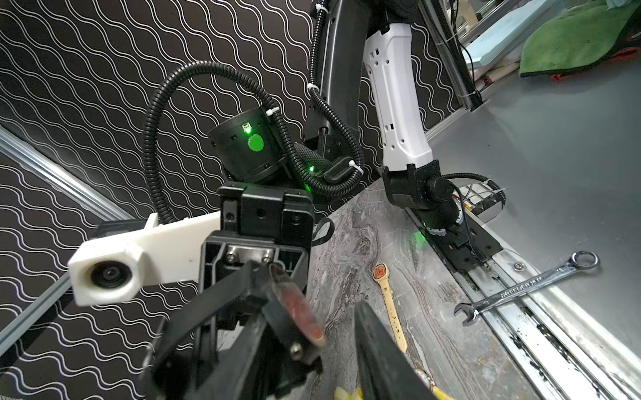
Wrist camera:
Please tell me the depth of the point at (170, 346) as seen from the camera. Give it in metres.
about 0.078 metres
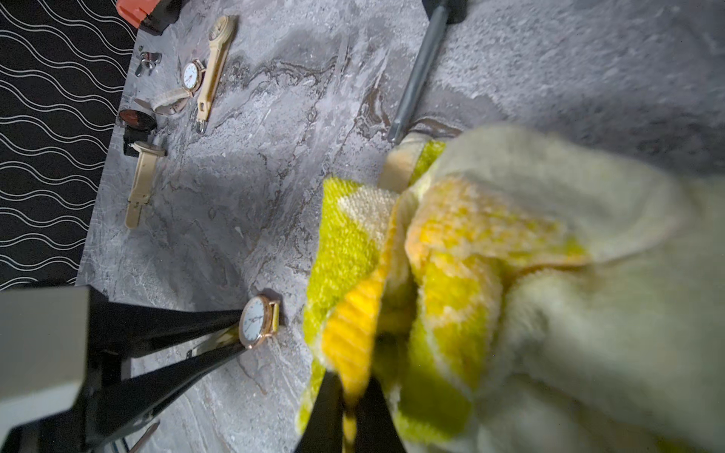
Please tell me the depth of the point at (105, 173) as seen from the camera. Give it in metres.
about 0.504 metres
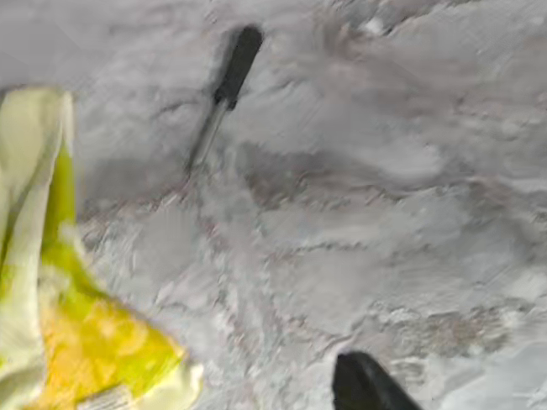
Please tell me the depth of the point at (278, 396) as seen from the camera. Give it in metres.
about 0.379 metres
